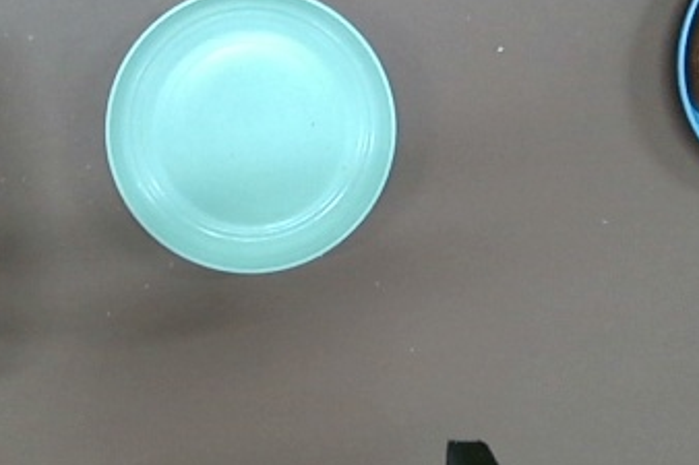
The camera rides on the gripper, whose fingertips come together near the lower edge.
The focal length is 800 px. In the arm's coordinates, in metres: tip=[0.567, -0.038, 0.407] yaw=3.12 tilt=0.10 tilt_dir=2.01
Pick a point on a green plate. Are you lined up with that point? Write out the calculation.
Green plate: at (249, 125)
Spot straight below the gripper: (221, 139)
Error right in the image: about 0.020 m
Error up in the image: about 0.009 m
Image right, in the arm's axes = (cos(yaw), sin(yaw)) = (cos(3.12), sin(3.12)) = (-1.000, 0.022)
Image up, in the arm's axes = (-sin(yaw), cos(yaw)) = (-0.022, -1.000)
Move = error right * image right + error up * image up = 0.020 * (-1.000, 0.022) + 0.009 * (-0.022, -1.000) = (-0.020, -0.009) m
New position = tip + move = (0.567, -0.038) + (-0.020, -0.009) = (0.547, -0.047) m
Length of the move = sqrt((-0.020)^2 + (-0.009)^2) = 0.022 m
Lined up (within 0.02 m)? 0.022 >= 0.02, so no
